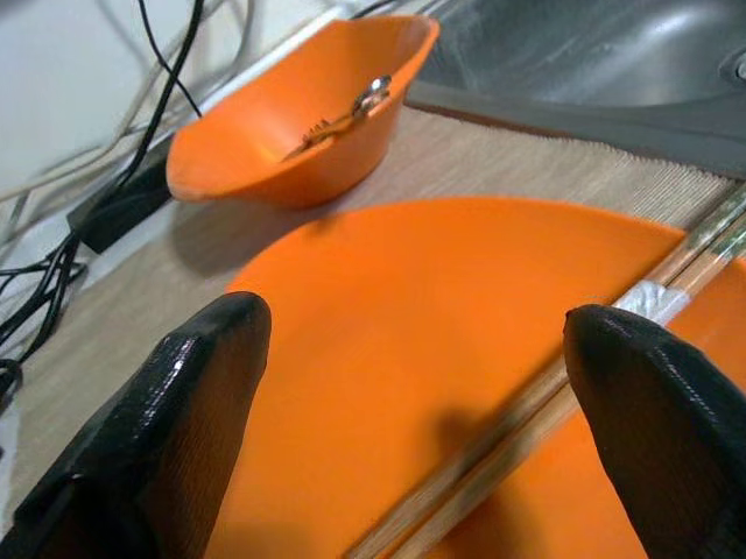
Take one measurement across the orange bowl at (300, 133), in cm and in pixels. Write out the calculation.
Real span ≈ 13.9 cm
Endpoints: (209, 198), (435, 38)
Span in the image = √((435 - 209)² + (198 - 38)²) = 277 px
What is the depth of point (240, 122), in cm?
34.9
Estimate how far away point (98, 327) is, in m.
0.32
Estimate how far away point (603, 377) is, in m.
0.08
